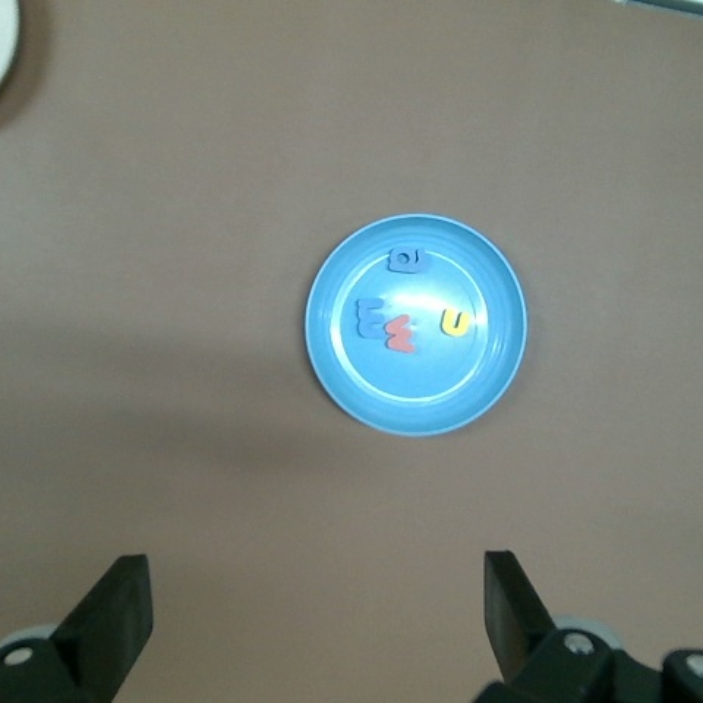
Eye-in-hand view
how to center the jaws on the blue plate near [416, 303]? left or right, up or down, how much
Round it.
3 inches right and 3 inches up
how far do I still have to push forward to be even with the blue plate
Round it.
roughly 14 inches
